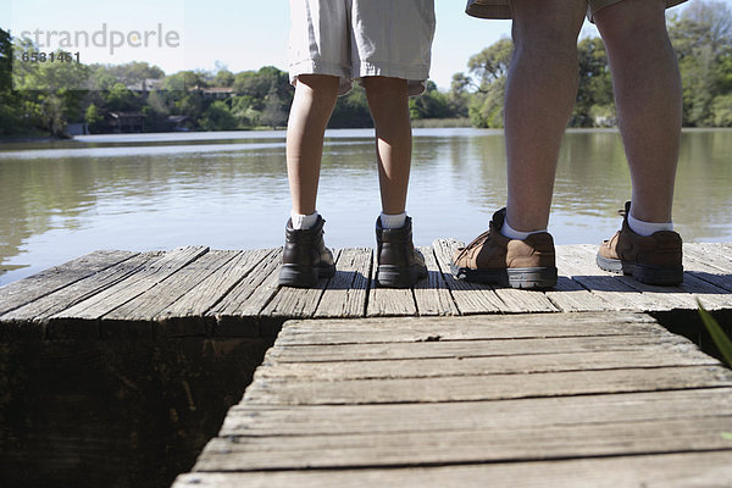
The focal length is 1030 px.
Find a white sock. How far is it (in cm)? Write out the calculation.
Pixel: (516, 233)
Opposite edges: (500, 229), (545, 231)
Size in pixels = sqrt((545 - 500)^2 + (231 - 229)^2) = 45 px
Physical size ≈ 11.5 cm
Depth = focal length * physical size / size in pixels = 1030 * 11.5 / 45 = 263.2 cm
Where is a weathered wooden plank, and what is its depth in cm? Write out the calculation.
Pixel: (491, 366)
Opposite edges: (256, 373), (714, 359)
Size in pixels = sqrt((714 - 256)^2 + (373 - 359)^2) = 458 px
Physical size ≈ 87.7 cm
Depth = focal length * physical size / size in pixels = 1030 * 87.7 / 458 = 197.2 cm
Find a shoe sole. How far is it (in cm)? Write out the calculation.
Pixel: (510, 277)
Opposite edges: (453, 273), (555, 278)
Size in pixels = sqrt((555 - 453)^2 + (278 - 273)^2) = 102 px
Physical size ≈ 25.3 cm
Depth = focal length * physical size / size in pixels = 1030 * 25.3 / 102 = 255.5 cm
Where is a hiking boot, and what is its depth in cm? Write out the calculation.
Pixel: (506, 259)
Opposite edges: (454, 256), (554, 261)
Size in pixels = sqrt((554 - 454)^2 + (261 - 256)^2) = 100 px
Physical size ≈ 25.2 cm
Depth = focal length * physical size / size in pixels = 1030 * 25.2 / 100 = 259.6 cm
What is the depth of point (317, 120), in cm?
258.0
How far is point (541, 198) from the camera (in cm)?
256.5
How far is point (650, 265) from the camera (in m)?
2.583
